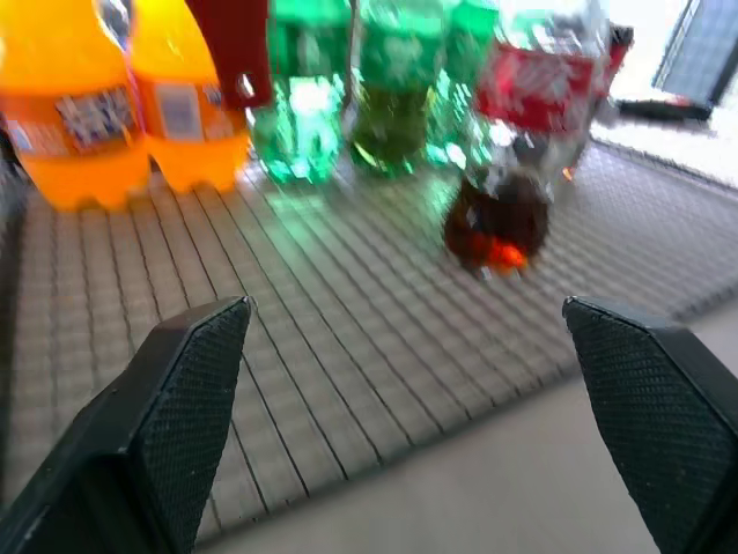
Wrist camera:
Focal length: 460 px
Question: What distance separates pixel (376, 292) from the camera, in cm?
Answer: ~21.8 cm

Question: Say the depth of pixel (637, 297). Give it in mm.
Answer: ~232 mm

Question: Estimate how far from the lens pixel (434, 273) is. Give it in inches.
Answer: ~9.3 in

